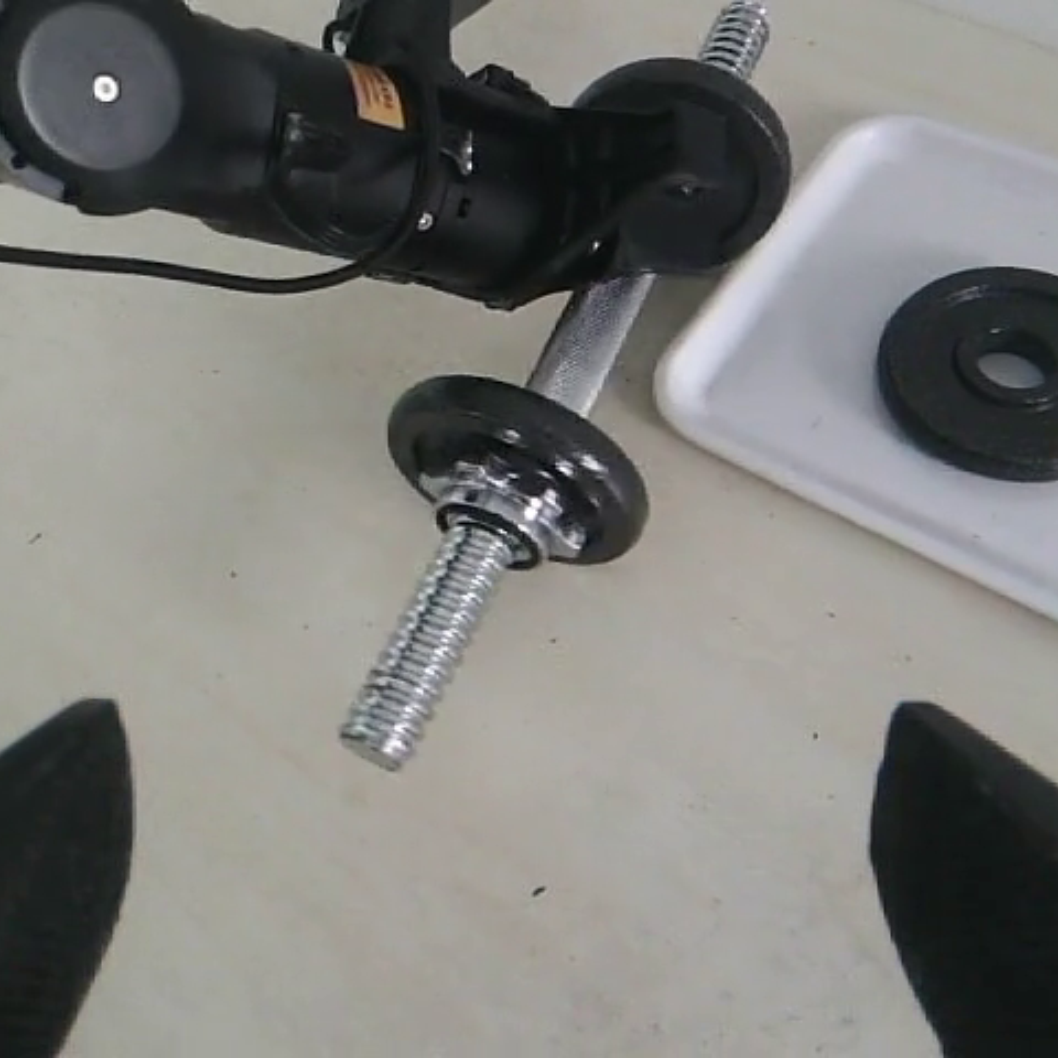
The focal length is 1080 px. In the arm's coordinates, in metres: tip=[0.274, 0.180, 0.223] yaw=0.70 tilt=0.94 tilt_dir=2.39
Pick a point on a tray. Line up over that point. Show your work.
Tray: pixel (851, 375)
Where the gripper would land: (621, 1038)
Error right in the picture ≈ 0.102 m
Error up in the picture ≈ 0.234 m
Picture right, in the arm's axes = (cos(yaw), sin(yaw)) = (cos(0.70), sin(0.70)) = (0.765, 0.644)
Picture up, in the arm's axes = (-sin(yaw), cos(yaw)) = (-0.644, 0.765)
Move = error right · picture right + error up · picture up = 0.102 · (0.765, 0.644) + 0.234 · (-0.644, 0.765) = (-0.073, 0.245) m
New position = tip + move = (0.274, 0.180) + (-0.073, 0.245) = (0.201, 0.425) m
Length of the move = √((-0.073)² + 0.245²) = 0.256 m
Lined up before moving (within 0.02 m)? 0.256 ≥ 0.02, so no
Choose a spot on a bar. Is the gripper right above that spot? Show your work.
Bar: pixel (587, 340)
Where the gripper would land: (621, 1038)
Error right in the picture ≈ 0.001 m
Error up in the picture ≈ 0.208 m
Picture right, in the arm's axes = (cos(yaw), sin(yaw)) = (cos(0.70), sin(0.70)) = (0.765, 0.644)
Picture up, in the arm's axes = (-sin(yaw), cos(yaw)) = (-0.644, 0.765)
Move = error right · picture right + error up · picture up = 0.001 · (0.765, 0.644) + 0.208 · (-0.644, 0.765) = (-0.133, 0.160) m
New position = tip + move = (0.274, 0.180) + (-0.133, 0.160) = (0.141, 0.340) m
Length of the move = √((-0.133)² + 0.160²) = 0.208 m
Lined up (within 0.02 m)? 0.208 ≥ 0.02, so no
